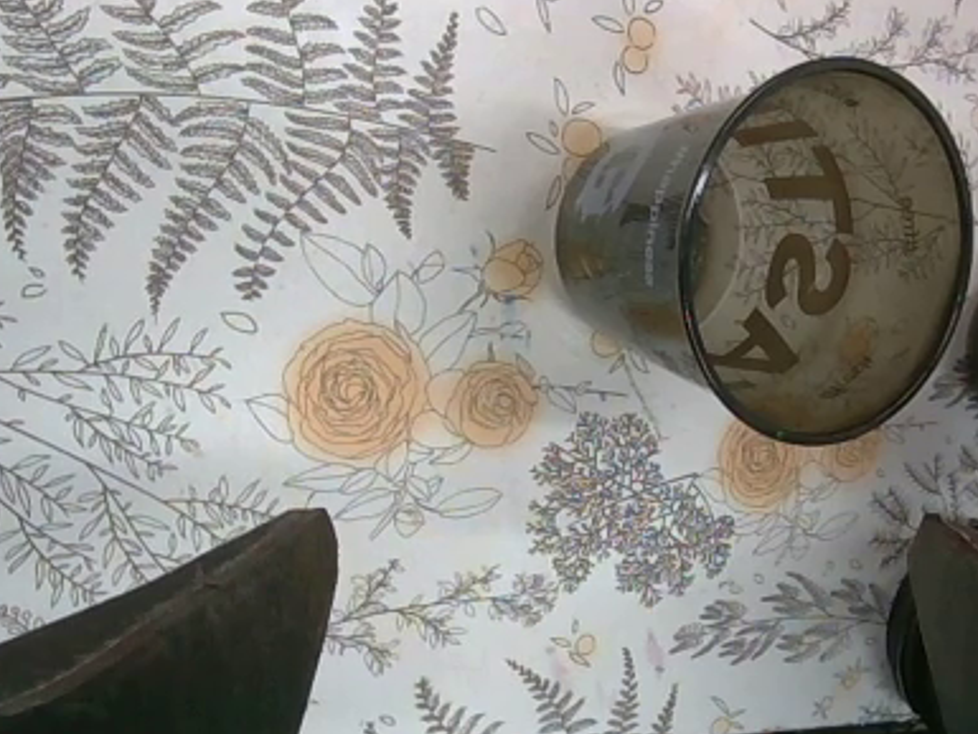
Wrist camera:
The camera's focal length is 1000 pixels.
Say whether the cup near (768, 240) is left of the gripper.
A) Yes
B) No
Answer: B) No
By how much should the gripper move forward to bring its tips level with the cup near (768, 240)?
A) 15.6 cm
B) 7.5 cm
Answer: A) 15.6 cm
